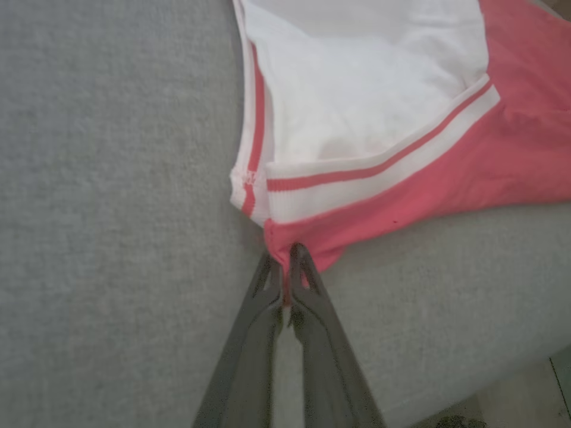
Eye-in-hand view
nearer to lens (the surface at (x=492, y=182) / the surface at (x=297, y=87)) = surface at (x=297, y=87)
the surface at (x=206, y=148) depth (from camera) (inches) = 4
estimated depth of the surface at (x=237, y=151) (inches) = 5
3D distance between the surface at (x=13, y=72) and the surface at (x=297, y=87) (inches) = 4
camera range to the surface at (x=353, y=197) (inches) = 4
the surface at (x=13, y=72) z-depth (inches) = 4
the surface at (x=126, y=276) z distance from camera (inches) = 4
